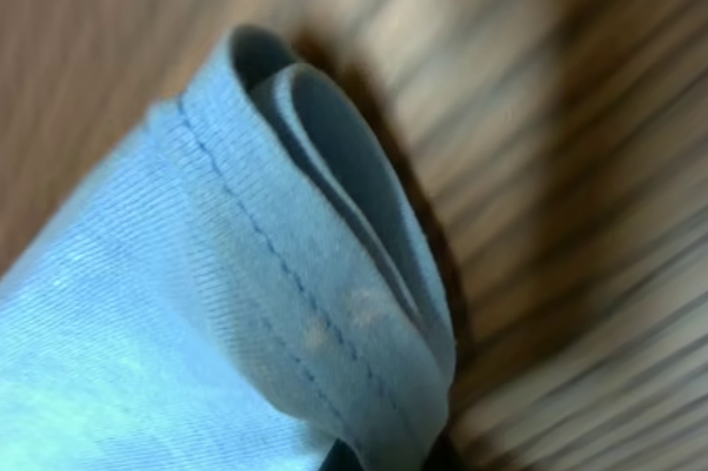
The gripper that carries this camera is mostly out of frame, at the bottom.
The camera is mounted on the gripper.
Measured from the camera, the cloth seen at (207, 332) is 3.6 inches away.
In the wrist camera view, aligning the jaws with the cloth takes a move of 1.2 inches to the left and 0.8 inches up.
